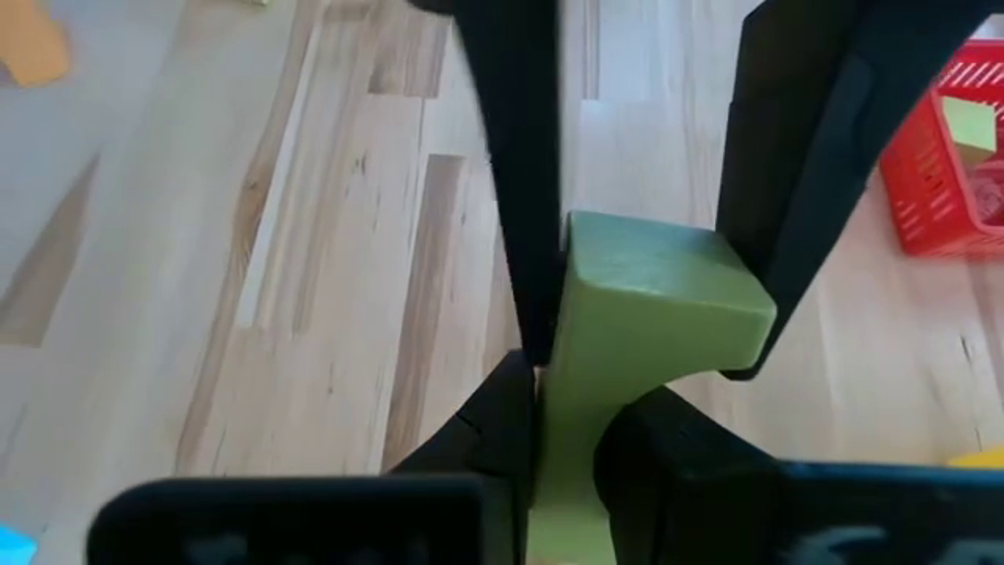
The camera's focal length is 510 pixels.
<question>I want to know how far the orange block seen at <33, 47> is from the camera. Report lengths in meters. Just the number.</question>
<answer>0.290</answer>
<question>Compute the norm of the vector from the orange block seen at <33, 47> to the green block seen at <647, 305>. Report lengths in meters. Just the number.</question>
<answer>0.391</answer>
